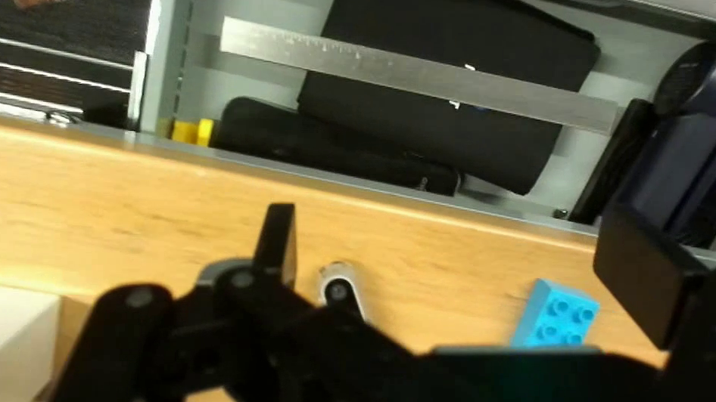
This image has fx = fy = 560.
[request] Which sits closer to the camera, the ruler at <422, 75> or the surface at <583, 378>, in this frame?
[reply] I'd say the surface at <583, 378>.
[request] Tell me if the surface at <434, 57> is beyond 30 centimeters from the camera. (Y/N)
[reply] Y
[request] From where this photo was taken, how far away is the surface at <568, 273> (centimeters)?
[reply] Maybe 34.3 centimeters.
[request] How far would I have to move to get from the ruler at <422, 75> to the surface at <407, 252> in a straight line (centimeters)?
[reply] That's roughly 18.5 centimeters.
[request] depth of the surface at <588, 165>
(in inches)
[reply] Close to 20.8 inches.
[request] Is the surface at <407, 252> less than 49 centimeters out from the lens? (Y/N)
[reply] Y
